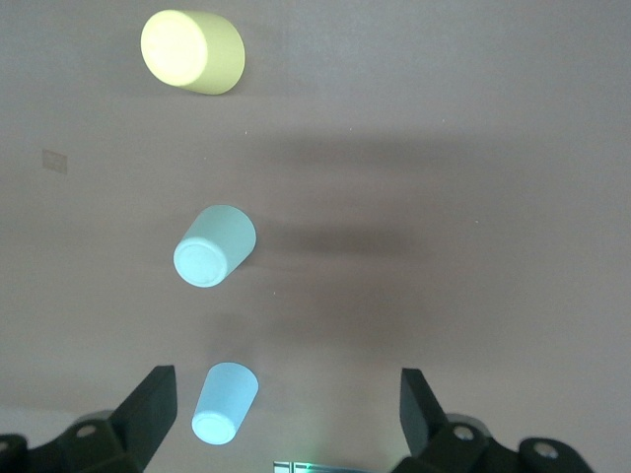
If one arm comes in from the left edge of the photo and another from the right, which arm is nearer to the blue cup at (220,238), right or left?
left
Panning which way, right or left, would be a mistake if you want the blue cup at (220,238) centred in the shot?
right
